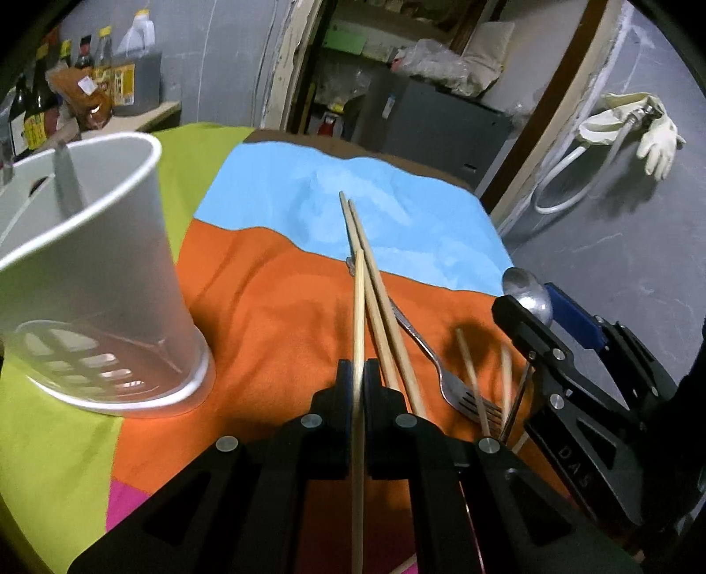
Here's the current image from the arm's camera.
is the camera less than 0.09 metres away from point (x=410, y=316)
no

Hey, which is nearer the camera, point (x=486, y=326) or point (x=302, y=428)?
point (x=302, y=428)

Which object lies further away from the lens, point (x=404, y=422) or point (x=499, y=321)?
point (x=499, y=321)

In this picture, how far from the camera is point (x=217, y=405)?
0.127 metres

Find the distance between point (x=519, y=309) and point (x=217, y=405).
0.167 metres

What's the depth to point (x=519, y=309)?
0.118 metres

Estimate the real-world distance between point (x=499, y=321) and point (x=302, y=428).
0.113 metres

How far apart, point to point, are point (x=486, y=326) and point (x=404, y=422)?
0.170 metres

